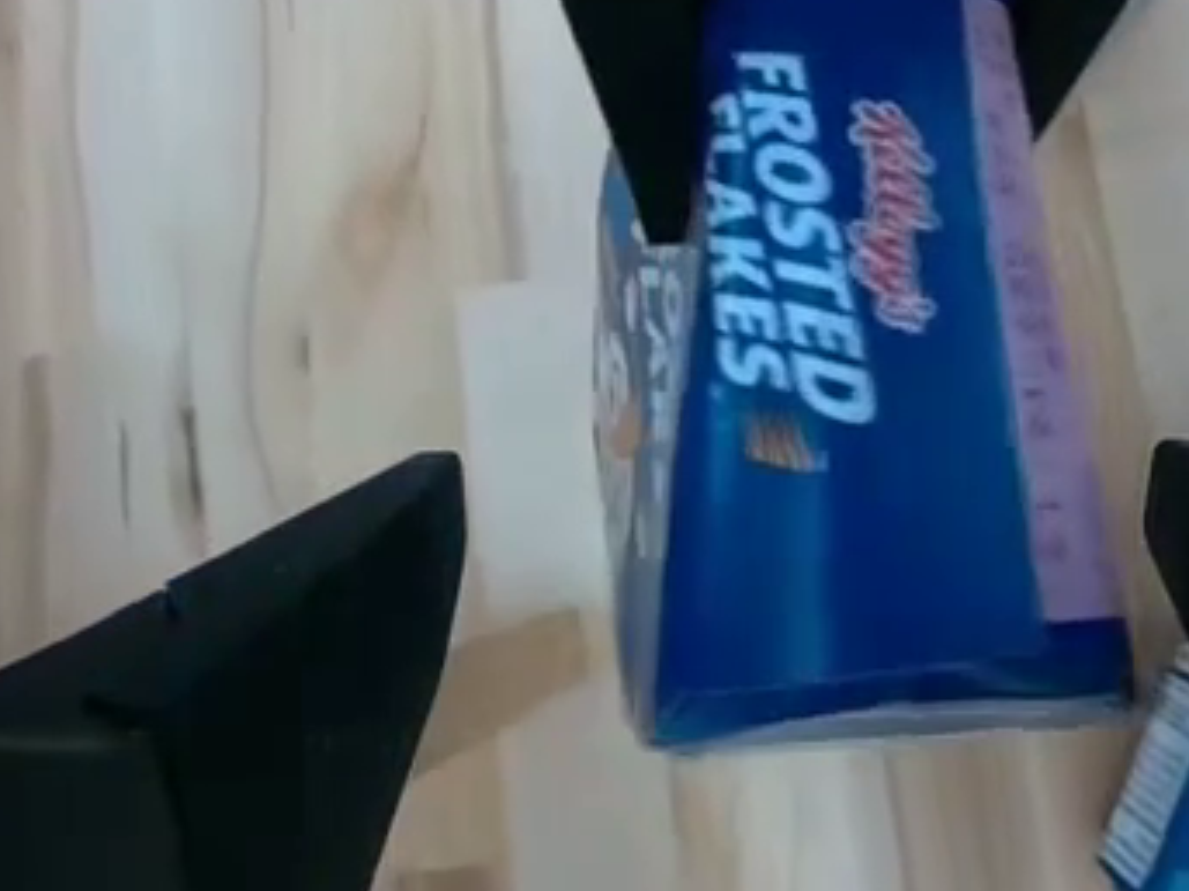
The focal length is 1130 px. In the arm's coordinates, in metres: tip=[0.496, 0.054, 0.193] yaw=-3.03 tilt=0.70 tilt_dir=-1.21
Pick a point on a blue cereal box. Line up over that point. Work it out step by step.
Blue cereal box: at (864, 570)
Spot straight below the gripper: (804, 500)
Error right in the image ≈ 0.007 m
Error up in the image ≈ -0.009 m
Image right, in the arm's axes = (cos(yaw), sin(yaw)) = (cos(-3.03), sin(-3.03)) = (-0.994, -0.111)
Image up, in the arm's axes = (-sin(yaw), cos(yaw)) = (0.111, -0.994)
Move = error right × image right + error up × image up = 0.007 × (-0.994, -0.111) + (-0.009) × (0.111, -0.994) = (-0.008, 0.008) m
Target = tip + move = (0.496, 0.054) + (-0.008, 0.008) = (0.488, 0.062) m
Length of the move = √((-0.008)² + 0.008²) = 0.011 m
Lined up already (within 0.02 m)? 0.011 < 0.02, so yes
